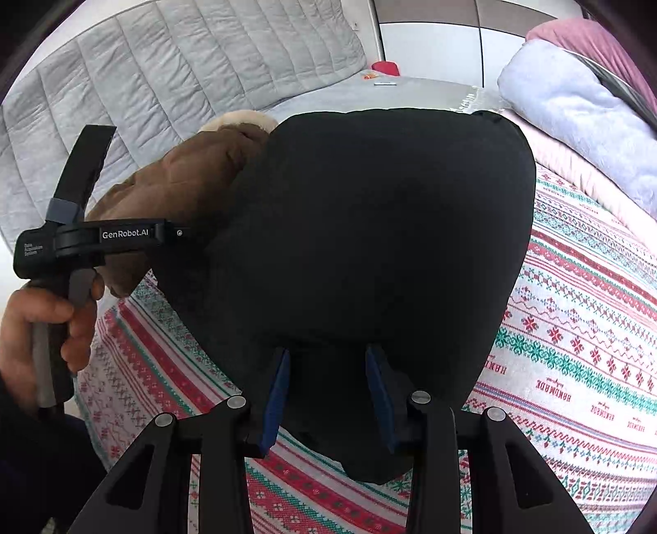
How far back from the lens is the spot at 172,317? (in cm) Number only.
23.1
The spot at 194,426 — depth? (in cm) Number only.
6.6
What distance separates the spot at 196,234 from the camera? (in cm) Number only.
20.3
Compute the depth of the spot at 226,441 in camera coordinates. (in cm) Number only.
5.8
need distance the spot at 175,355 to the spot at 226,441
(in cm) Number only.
18.5
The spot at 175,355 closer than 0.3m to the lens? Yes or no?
yes
